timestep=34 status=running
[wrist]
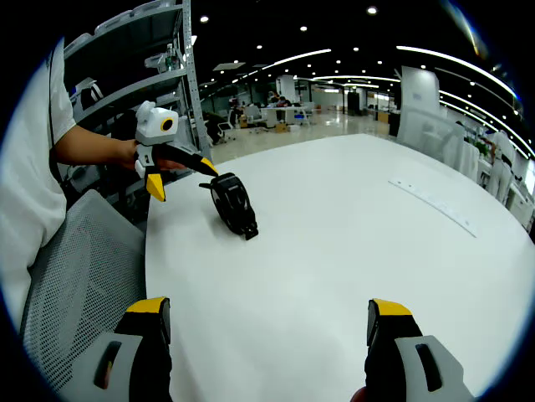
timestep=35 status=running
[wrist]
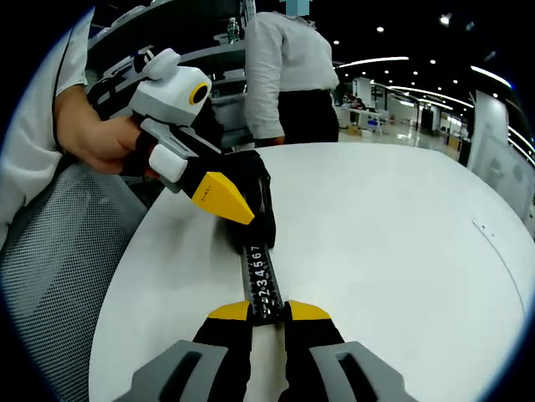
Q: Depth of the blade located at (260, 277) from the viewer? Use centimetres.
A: 13.6
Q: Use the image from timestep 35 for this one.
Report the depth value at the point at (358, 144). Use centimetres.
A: 53.5
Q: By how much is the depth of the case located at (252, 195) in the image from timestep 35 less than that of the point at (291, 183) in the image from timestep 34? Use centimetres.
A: 25.6
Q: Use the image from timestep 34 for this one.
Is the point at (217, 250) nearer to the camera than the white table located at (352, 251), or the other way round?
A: white table located at (352, 251)
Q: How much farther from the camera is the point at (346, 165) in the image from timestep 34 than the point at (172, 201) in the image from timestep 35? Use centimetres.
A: 18.7
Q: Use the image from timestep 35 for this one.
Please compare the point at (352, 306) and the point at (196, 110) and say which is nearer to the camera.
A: point at (352, 306)
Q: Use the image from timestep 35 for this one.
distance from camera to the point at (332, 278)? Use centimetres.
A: 14.8
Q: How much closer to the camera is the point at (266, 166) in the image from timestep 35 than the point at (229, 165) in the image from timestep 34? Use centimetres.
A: 20.1
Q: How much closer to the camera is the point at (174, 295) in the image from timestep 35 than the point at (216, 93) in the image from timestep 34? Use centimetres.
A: 459.2
